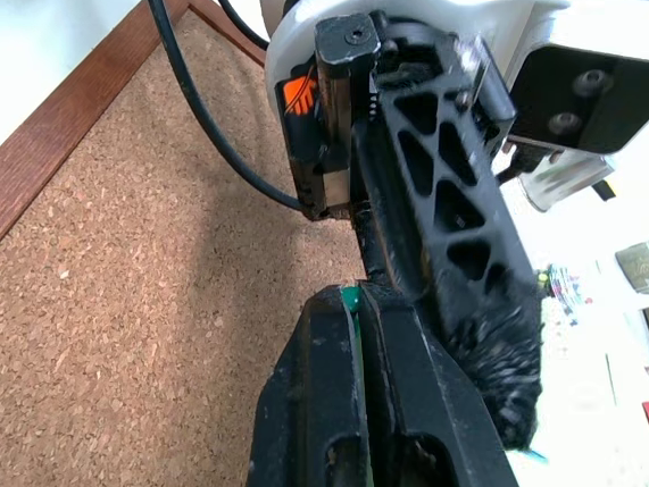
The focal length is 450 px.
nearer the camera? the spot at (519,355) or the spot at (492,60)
spot at (519,355)
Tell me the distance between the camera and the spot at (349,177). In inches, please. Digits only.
4.7
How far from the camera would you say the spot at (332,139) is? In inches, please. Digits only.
4.5
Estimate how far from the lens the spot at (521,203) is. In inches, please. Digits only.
17.4
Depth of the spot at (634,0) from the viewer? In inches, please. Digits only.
4.3
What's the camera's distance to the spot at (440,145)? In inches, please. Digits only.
3.8
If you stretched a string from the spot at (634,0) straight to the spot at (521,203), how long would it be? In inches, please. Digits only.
14.0
